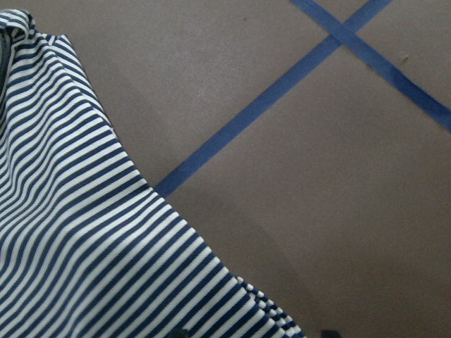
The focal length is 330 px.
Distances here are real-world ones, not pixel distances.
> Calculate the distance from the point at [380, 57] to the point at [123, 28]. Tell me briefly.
Around 170 millimetres.
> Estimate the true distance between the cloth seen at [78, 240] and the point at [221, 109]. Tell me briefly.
Just about 108 millimetres.
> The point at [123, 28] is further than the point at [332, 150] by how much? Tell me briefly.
Looks like 44 millimetres.
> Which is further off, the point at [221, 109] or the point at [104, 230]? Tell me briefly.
The point at [221, 109], it's more distant.
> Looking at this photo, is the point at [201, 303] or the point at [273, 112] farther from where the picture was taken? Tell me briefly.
The point at [273, 112] is farther.
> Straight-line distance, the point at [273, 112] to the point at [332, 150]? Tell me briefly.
It's about 41 millimetres.
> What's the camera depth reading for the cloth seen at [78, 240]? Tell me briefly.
155 millimetres or so.
